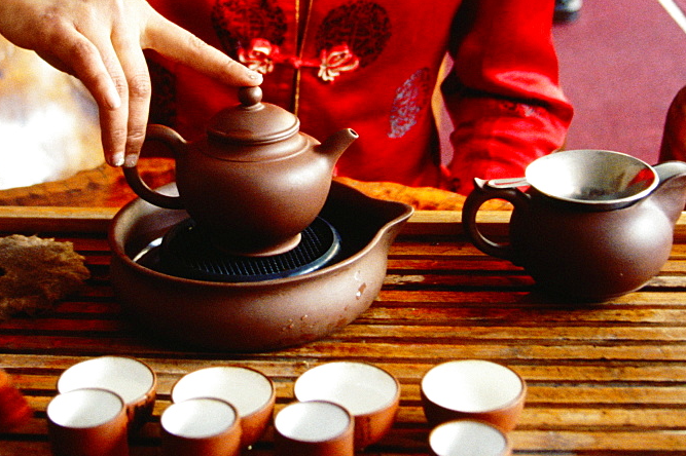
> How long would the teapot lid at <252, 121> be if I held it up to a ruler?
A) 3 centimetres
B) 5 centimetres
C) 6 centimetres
B) 5 centimetres
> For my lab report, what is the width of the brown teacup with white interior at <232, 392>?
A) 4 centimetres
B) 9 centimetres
A) 4 centimetres
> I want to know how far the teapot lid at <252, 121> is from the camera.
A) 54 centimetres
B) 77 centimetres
B) 77 centimetres
